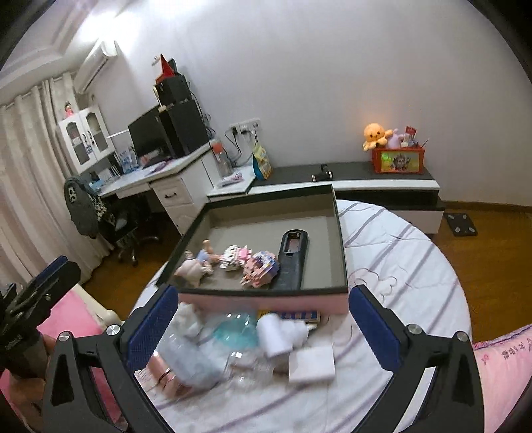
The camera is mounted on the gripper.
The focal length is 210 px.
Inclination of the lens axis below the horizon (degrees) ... 33°
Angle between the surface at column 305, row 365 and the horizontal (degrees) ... 1°
